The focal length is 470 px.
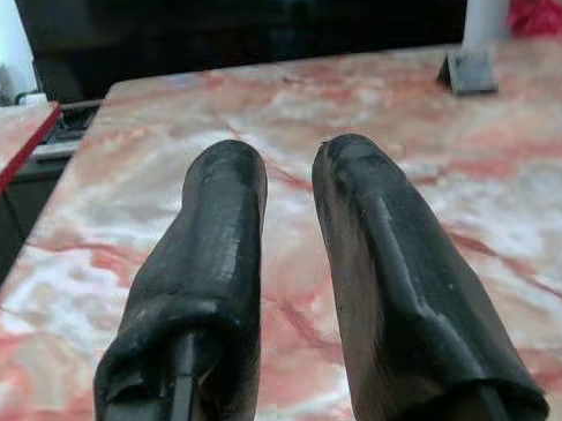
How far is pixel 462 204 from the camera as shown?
395mm

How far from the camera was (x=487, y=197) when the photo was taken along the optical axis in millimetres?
402

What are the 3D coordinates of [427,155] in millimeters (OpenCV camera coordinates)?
(151, -57, 484)

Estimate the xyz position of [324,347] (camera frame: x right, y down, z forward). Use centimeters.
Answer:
(2.5, 7.9, 26.7)

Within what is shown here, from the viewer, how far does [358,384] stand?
81mm

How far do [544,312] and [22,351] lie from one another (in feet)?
1.042

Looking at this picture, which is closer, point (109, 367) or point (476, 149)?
point (109, 367)

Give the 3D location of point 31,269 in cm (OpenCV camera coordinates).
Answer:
(-19.3, 4.6, 35.6)

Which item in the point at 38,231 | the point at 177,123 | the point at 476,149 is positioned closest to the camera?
the point at 38,231

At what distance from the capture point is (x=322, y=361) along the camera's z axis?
0.850ft

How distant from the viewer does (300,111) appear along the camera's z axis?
2.085 ft

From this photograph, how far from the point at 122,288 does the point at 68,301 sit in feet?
0.120

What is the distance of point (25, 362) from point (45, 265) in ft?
0.333

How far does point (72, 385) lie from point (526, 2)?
131.7 centimetres

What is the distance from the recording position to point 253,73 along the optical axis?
843 mm

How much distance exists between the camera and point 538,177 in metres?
0.429

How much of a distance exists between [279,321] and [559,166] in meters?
0.328

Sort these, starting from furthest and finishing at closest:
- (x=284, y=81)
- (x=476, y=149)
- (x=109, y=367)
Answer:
1. (x=284, y=81)
2. (x=476, y=149)
3. (x=109, y=367)

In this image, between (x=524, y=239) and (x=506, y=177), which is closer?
(x=524, y=239)

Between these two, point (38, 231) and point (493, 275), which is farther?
point (38, 231)

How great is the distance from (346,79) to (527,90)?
0.268 m

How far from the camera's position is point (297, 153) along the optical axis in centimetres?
51.1

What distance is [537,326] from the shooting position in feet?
0.892
